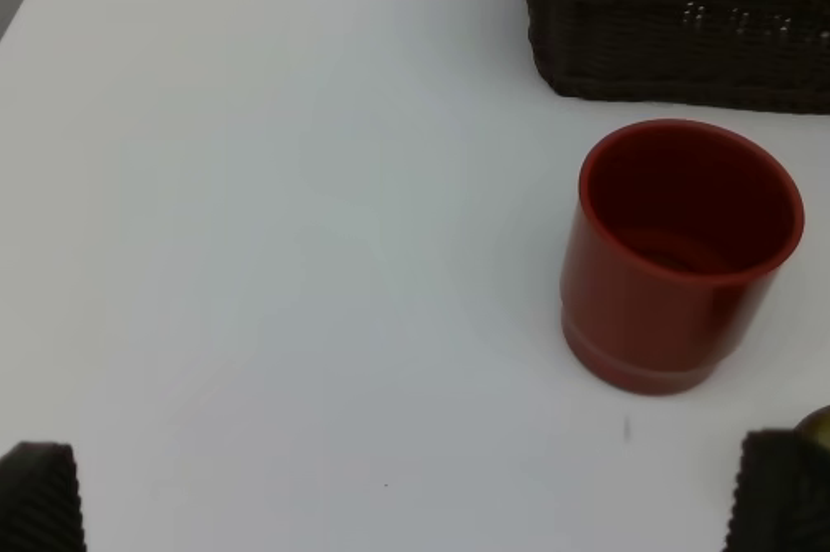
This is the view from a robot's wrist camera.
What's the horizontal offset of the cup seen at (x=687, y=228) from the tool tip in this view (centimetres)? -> right by 12.9 centimetres
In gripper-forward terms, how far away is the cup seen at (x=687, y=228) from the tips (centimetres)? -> approx. 28.9 centimetres
